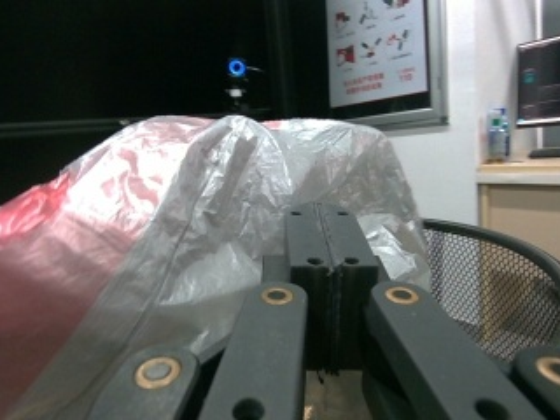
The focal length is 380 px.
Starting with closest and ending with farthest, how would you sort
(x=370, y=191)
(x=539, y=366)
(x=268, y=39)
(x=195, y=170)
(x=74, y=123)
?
(x=539, y=366) < (x=195, y=170) < (x=370, y=191) < (x=74, y=123) < (x=268, y=39)

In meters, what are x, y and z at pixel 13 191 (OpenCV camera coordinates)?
(-0.797, -0.055, 1.130)

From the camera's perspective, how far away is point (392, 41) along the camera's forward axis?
156.8 centimetres

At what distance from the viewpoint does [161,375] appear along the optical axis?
5.7 centimetres

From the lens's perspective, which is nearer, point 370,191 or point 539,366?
point 539,366

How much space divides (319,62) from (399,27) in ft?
1.141

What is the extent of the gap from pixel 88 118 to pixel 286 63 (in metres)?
0.834

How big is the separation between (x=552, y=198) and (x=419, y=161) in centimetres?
49.5

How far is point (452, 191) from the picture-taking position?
1534mm

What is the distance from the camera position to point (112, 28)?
4.221 feet

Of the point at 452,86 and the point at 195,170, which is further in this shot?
the point at 452,86

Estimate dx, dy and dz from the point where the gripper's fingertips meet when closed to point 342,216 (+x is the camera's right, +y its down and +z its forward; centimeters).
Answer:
(1.1, -0.7, 1.1)

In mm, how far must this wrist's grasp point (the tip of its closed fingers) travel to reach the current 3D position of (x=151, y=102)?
1432

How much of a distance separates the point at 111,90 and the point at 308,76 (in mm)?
806

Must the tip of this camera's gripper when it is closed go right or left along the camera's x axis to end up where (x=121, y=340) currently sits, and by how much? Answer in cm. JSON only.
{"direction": "left", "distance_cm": 4.9}

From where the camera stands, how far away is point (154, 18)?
1.382 m

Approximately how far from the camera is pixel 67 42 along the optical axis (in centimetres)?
119.8

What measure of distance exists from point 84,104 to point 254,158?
1295 millimetres

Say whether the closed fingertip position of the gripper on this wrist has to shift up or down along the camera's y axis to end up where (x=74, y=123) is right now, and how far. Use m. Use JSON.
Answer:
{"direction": "up", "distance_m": 0.281}

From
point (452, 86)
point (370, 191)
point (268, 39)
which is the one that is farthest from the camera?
point (268, 39)

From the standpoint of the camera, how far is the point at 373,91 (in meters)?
1.676

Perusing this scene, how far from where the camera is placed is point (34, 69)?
114.3cm

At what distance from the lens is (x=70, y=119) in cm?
121.8

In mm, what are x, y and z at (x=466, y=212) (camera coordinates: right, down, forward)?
(747, 11, 1515)

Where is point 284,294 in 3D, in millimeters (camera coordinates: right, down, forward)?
(1, 17, 75)

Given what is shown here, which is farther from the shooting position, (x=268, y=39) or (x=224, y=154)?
(x=268, y=39)
